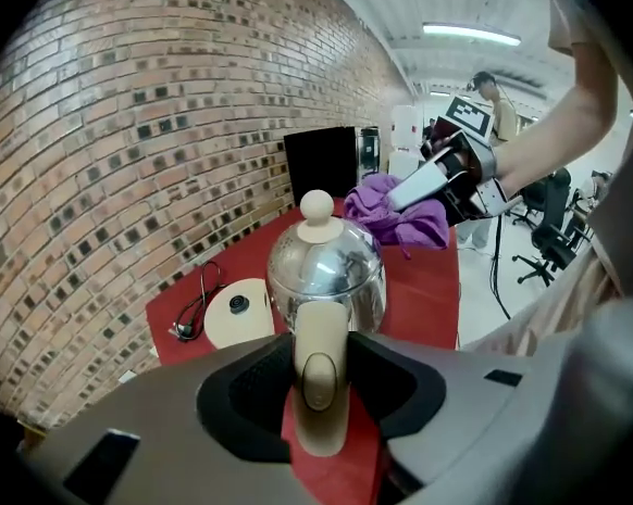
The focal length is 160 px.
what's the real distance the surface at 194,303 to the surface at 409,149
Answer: Just about 187.8 centimetres.
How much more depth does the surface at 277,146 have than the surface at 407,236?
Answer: Around 59.7 centimetres deeper.
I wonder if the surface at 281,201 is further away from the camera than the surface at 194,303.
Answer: yes
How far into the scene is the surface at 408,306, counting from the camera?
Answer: Somewhere near 26.8 centimetres.
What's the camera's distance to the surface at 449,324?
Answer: About 22.7 centimetres from the camera.
